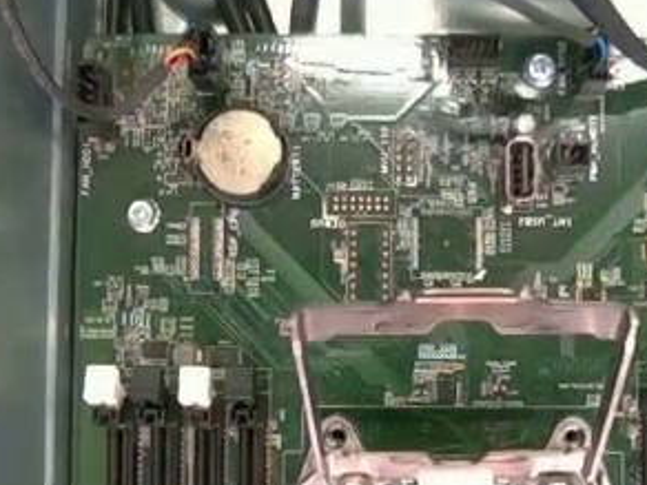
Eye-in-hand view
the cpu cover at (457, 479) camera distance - 19.5 centimetres
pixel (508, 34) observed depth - 21.2 centimetres
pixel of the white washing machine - No white washing machine in view
